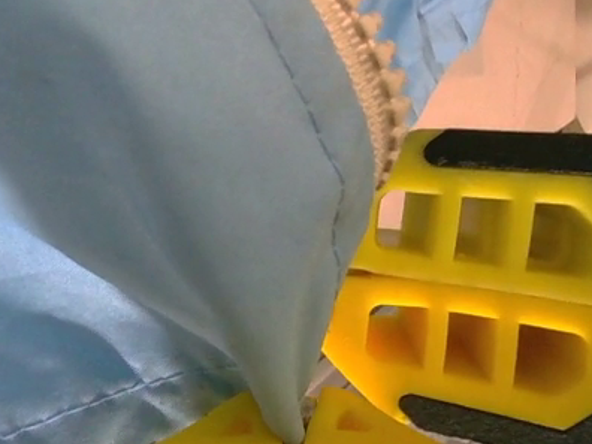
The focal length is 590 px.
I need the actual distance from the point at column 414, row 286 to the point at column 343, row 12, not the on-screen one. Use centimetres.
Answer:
About 4.3cm
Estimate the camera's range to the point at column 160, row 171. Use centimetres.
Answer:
About 6.9cm
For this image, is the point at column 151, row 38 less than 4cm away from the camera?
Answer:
No
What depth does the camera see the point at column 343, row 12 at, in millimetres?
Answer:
About 73mm
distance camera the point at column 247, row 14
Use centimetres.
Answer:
About 6.7cm
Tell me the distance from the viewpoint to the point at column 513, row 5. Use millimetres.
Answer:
About 473mm
